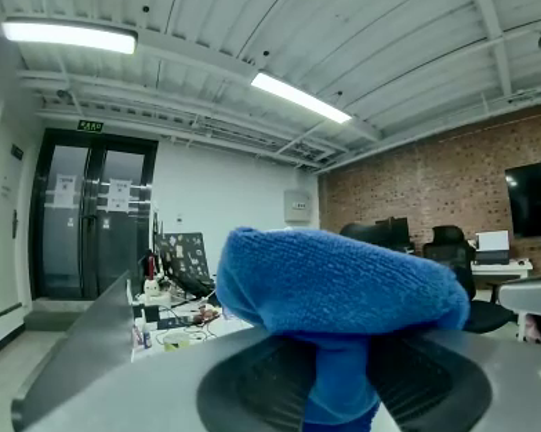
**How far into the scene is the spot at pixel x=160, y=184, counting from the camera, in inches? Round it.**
125

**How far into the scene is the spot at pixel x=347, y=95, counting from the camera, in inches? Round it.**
90

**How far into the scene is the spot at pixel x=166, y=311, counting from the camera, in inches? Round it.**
39

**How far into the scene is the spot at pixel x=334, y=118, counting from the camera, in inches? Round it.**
87

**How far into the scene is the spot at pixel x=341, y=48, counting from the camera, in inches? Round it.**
63

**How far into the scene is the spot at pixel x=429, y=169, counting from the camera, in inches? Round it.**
89

